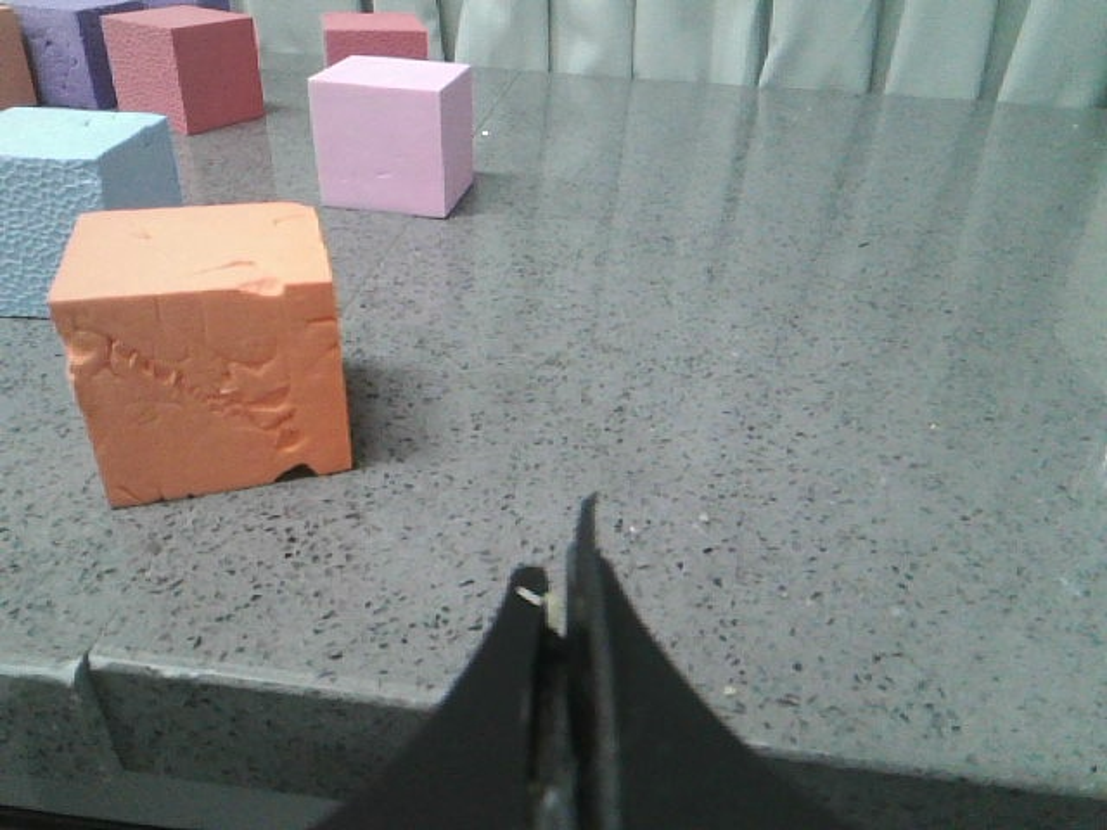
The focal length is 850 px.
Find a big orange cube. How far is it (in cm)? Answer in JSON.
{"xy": [194, 315], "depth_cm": 20.6}
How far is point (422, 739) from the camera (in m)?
0.074
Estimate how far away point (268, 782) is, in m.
0.193
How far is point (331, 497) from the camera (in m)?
0.233
